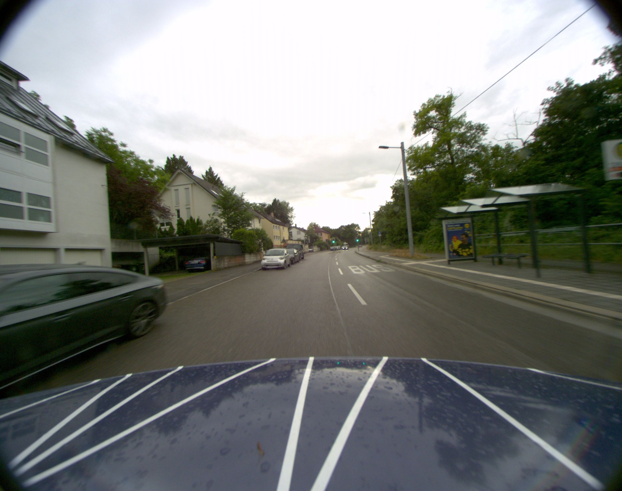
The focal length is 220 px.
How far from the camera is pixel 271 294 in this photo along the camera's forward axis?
7.98 meters

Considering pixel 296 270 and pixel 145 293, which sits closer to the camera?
pixel 145 293

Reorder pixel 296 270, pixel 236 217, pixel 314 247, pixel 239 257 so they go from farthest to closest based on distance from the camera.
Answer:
1. pixel 314 247
2. pixel 236 217
3. pixel 239 257
4. pixel 296 270

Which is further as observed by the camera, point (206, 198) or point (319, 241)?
point (319, 241)

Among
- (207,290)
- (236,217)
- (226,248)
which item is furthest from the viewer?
(236,217)

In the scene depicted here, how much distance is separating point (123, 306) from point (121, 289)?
36 centimetres

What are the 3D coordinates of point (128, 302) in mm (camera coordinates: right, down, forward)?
(-3124, 930, 3713)

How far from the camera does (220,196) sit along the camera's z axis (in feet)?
80.5

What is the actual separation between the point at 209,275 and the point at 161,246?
5876 mm

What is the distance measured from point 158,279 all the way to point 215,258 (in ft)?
36.3

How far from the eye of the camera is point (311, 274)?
42.4 ft

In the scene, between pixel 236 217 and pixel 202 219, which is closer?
pixel 236 217

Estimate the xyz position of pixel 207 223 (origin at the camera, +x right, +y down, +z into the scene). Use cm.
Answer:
(-1183, -277, 2466)

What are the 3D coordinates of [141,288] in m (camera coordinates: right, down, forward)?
(-3.36, 0.81, 4.31)

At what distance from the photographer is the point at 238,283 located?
35.2 ft

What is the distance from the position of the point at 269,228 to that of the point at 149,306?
51.0 metres

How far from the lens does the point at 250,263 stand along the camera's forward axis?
2185 centimetres

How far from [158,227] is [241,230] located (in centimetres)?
694

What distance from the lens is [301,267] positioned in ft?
57.5

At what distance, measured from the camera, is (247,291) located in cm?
868

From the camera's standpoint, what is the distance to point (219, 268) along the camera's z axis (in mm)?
15740

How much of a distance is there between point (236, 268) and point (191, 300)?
9.99m

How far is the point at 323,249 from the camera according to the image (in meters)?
77.3
